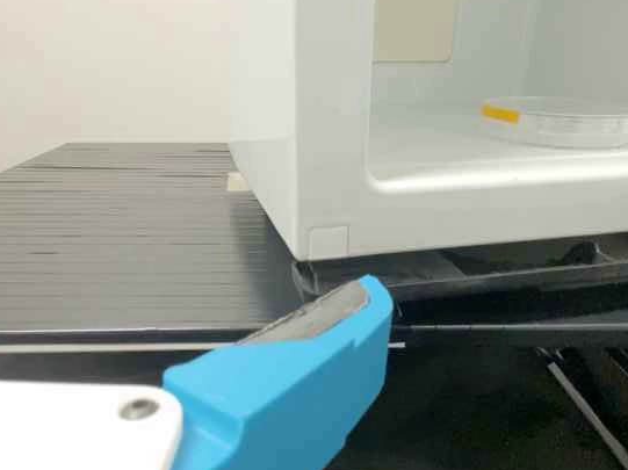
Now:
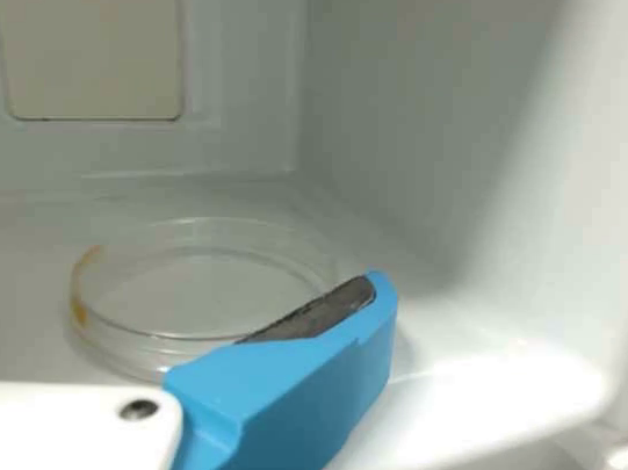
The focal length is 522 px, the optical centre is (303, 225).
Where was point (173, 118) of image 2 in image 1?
[445, 60]
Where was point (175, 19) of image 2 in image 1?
out of view
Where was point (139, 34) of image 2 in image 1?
[436, 3]
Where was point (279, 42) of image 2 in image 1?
[525, 5]
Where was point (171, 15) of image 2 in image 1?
out of view
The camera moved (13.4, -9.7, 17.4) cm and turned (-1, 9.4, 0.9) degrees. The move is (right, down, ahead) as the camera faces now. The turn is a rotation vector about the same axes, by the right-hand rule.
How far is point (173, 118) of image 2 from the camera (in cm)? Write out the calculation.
Match in image 1: (445, 60)
Lens distortion: small
Without the rotation = (445, 60) rotated by (1, -9.4, -0.9) degrees = (354, 53)
Shift in x = 354 - 173 = 181 px
Pixels from centre = 354 - 303 = 51 px
Depth = (focal length * move right - pixels from centre * move ahead) / shift = (522 * 13.4 - 51 * 17.4) / 181 = (6994.8 - 887.4) / 181 = 6107.4 / 181 = 33.7 cm
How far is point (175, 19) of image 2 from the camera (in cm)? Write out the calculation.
Match in image 1: out of view, so can't triangulate
Estimated depth: about 31.1 cm
